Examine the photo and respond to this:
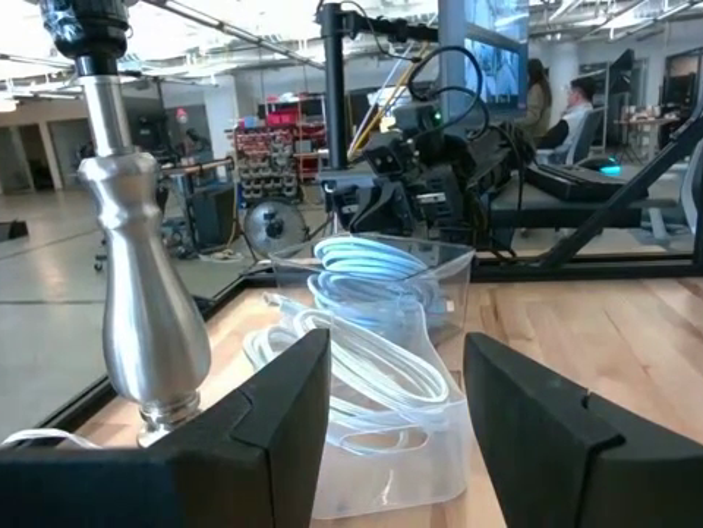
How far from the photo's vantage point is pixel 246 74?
4.380 metres

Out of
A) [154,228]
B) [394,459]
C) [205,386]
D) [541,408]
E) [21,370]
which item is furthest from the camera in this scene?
[21,370]

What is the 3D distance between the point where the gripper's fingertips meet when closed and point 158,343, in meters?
0.202

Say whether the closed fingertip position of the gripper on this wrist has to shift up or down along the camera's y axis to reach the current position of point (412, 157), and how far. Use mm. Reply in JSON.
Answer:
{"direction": "up", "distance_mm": 151}

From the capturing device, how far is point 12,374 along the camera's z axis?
2.324 meters

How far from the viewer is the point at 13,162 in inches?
187.91

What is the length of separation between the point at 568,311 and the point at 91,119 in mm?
492

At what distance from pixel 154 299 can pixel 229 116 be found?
446.7 cm

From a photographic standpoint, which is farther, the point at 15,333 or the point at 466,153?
the point at 15,333

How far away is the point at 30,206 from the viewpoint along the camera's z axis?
4907 millimetres

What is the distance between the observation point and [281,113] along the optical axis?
4288mm

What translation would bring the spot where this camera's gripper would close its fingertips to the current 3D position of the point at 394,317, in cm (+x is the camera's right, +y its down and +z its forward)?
(3.2, 3.3, 36.4)

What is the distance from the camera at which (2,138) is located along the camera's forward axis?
4.705m

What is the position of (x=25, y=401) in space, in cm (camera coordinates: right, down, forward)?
(-143.0, 60.1, 206.2)

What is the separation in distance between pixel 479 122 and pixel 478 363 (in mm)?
657

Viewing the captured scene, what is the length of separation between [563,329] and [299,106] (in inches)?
162.49

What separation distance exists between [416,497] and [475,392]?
0.784ft

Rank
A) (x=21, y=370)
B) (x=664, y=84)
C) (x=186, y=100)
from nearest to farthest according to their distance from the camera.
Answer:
(x=21, y=370), (x=664, y=84), (x=186, y=100)

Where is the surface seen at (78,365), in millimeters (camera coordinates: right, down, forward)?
(-1350, 503, 2329)

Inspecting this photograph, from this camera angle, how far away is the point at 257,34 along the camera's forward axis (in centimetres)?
431.4

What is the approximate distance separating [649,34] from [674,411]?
4143mm

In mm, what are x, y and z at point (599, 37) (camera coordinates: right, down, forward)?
(1876, -1711, 3564)

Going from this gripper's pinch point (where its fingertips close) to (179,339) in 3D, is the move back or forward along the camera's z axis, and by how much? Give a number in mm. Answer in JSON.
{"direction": "forward", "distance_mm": 169}

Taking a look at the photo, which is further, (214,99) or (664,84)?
(214,99)

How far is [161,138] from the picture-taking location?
416.0 cm

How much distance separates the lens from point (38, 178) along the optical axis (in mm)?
4822

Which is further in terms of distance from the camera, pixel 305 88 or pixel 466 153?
pixel 305 88
